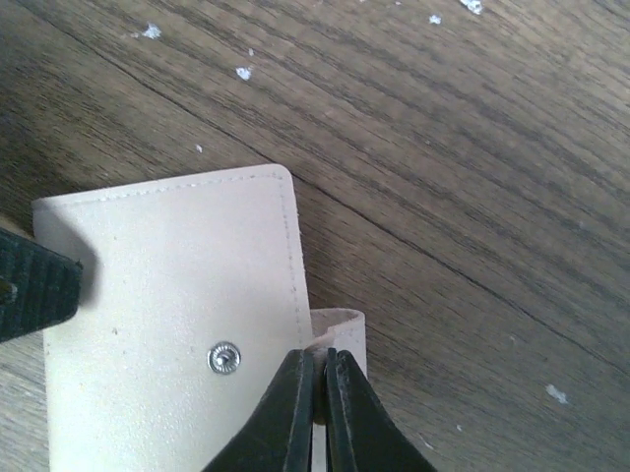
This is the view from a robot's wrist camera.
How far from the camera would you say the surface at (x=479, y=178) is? I'd estimate 5.5 in.
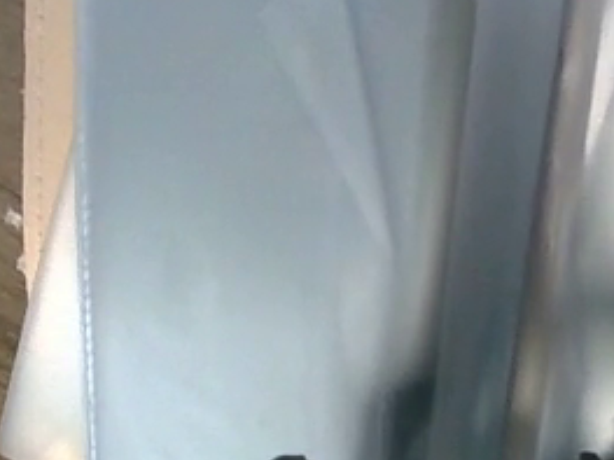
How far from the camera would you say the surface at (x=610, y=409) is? I'd estimate 3.4 in.
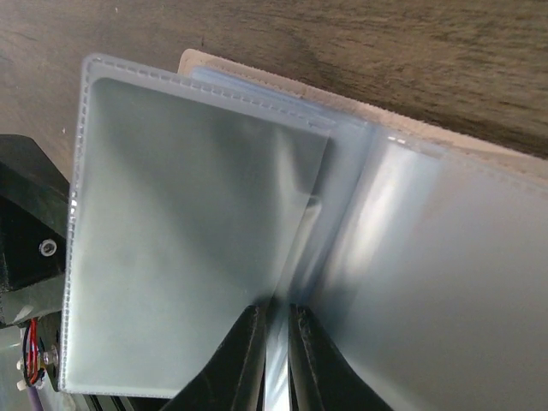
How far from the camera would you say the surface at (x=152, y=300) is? I'd estimate 3.4 in.
